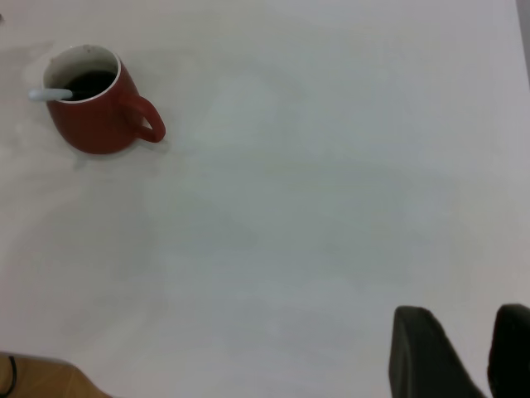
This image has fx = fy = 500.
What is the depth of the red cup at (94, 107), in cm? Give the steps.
Physical size ≈ 9.5 cm
Edge pixels: (60, 132), (131, 81)
Size in the image = sqrt((131 - 60)^2 + (132 - 81)^2) = 87 px
Distance from the camera = focal length * physical size / size in the image = 500 * 9.5 / 87 = 54.6 cm
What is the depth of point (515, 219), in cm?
54.1
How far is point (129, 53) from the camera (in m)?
0.65
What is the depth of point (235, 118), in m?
0.60
